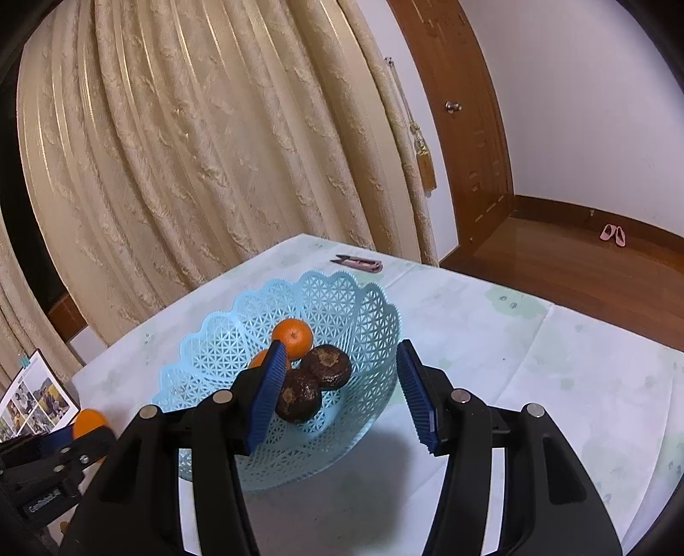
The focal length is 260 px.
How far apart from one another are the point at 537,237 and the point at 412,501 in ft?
6.73

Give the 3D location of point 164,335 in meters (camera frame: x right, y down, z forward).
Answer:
(-0.299, 0.094, 0.372)

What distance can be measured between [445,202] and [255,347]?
4.321 feet

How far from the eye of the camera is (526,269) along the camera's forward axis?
1.30 m

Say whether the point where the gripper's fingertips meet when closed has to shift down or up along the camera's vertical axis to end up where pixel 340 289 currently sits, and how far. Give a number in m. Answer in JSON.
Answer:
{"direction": "up", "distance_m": 0.028}

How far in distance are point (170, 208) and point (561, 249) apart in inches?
83.02

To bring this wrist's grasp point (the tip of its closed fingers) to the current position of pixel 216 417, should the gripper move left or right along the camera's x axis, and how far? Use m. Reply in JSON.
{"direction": "left", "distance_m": 0.038}

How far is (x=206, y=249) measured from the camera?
27.22 inches

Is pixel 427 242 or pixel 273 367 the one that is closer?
pixel 273 367

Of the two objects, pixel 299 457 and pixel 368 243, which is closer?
pixel 299 457

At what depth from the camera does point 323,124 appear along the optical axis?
2.242 feet

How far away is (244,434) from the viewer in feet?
0.21

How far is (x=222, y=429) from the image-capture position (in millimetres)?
61

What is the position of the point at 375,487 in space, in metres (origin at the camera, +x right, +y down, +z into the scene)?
(0.022, 0.124, 0.121)

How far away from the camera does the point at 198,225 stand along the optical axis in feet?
2.17

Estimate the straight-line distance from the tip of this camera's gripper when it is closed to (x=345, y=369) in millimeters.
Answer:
71

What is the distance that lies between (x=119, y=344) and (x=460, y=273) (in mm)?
1631

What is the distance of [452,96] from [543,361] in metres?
1.59

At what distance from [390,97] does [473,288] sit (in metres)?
0.79

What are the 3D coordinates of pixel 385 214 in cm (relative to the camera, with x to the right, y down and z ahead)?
(15.8, -22.4, 87.1)

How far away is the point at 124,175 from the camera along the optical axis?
19.28 inches

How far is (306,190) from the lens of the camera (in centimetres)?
73.6

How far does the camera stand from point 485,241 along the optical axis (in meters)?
1.68

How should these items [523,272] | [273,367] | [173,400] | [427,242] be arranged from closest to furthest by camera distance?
[273,367]
[173,400]
[427,242]
[523,272]

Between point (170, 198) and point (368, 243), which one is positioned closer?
point (170, 198)

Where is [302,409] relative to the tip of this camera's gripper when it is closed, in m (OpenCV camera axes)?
(-0.026, 0.051, 0.034)

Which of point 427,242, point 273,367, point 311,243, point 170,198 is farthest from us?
point 427,242
